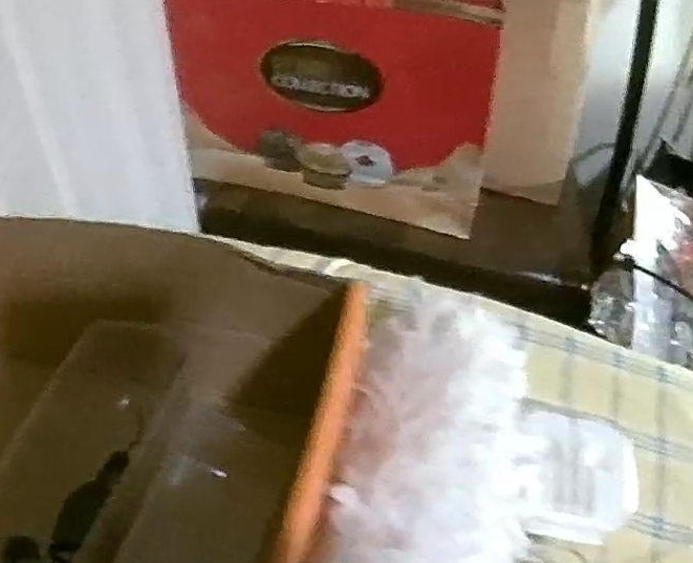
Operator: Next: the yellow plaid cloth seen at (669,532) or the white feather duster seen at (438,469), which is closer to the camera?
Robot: the white feather duster
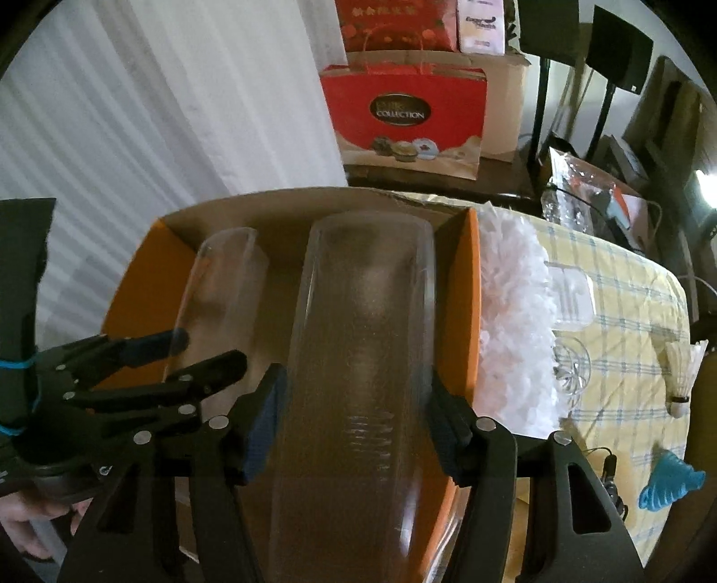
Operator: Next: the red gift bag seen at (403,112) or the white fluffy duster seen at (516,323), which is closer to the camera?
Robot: the white fluffy duster
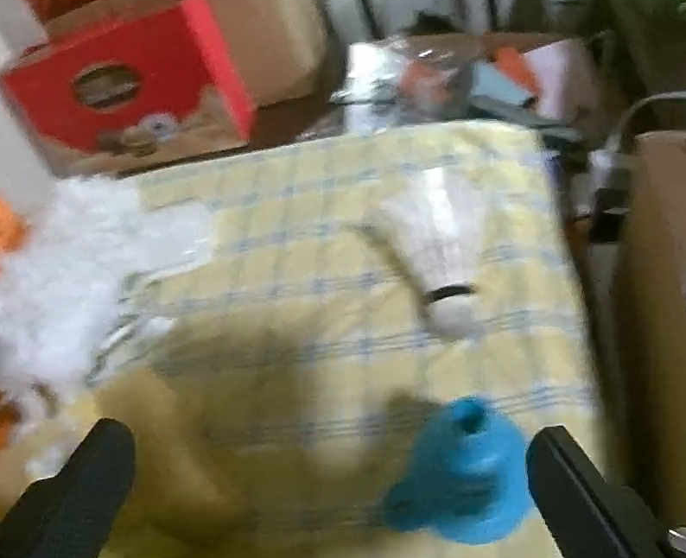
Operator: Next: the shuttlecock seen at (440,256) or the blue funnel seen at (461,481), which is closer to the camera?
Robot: the blue funnel
